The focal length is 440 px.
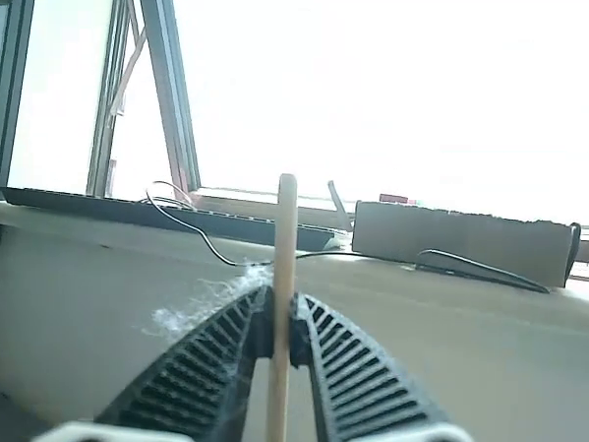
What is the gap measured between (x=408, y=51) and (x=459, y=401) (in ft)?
1.775

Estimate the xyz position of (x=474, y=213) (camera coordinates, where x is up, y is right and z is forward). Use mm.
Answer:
(7, 150, 366)

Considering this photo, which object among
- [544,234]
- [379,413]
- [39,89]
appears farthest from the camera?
[39,89]

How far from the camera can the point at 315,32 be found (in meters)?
0.763

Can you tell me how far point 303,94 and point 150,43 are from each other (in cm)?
30.1

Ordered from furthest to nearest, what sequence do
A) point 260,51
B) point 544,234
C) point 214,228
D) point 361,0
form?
point 260,51
point 361,0
point 214,228
point 544,234

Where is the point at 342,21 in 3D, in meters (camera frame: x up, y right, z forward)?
(0.335, 0.081, 0.739)

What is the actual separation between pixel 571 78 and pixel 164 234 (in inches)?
23.90

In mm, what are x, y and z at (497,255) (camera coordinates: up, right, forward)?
(-28, 166, 360)

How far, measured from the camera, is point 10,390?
2.056 feet

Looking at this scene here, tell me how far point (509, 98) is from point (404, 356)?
1.552 feet

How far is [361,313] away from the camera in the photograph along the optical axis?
424mm

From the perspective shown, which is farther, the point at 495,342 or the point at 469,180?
the point at 469,180

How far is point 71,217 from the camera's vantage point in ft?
1.818

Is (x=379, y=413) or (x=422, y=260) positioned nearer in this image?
(x=379, y=413)

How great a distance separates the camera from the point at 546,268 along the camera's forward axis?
34.4cm

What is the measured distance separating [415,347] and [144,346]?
1.049 ft

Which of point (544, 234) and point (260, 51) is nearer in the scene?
point (544, 234)

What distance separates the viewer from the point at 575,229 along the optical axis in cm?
33.3

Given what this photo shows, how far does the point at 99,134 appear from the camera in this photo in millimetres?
748

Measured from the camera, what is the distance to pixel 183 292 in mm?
516

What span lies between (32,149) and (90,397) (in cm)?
34.9

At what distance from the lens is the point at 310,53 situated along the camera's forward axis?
2.557 feet
